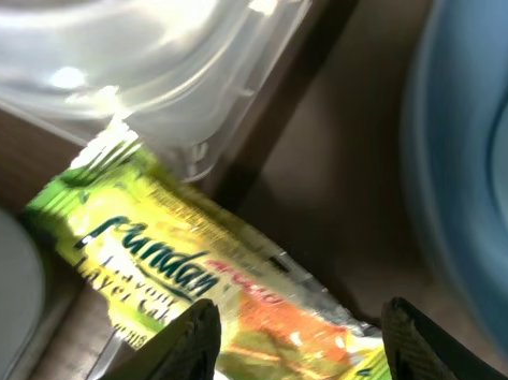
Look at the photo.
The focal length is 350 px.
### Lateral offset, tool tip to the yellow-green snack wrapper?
left 1.5 inches

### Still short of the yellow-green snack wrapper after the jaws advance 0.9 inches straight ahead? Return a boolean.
false

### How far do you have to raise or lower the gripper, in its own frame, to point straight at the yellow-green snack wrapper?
up 0.6 inches

